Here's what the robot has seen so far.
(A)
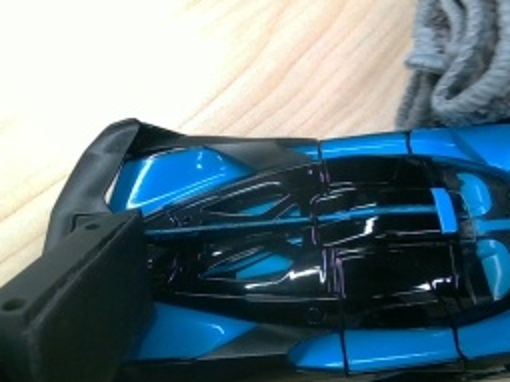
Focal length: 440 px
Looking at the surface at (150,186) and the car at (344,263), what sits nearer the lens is the car at (344,263).
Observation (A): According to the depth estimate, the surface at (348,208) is 9.6 centimetres from the camera.
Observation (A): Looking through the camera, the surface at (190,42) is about 18.1 centimetres away.
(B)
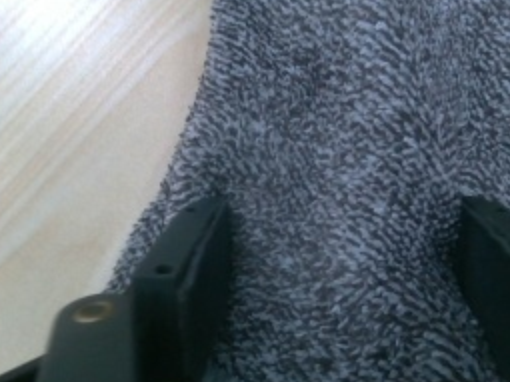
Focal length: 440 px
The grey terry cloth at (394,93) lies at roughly 9.6 centimetres from the camera.
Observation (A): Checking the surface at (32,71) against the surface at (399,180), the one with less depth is the surface at (399,180).
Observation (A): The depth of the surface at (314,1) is 19.0 centimetres.
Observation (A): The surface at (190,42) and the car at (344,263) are 12.6 centimetres apart.
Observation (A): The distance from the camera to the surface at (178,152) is 11.3 centimetres.
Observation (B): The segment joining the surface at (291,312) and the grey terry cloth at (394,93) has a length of 5.4 centimetres.
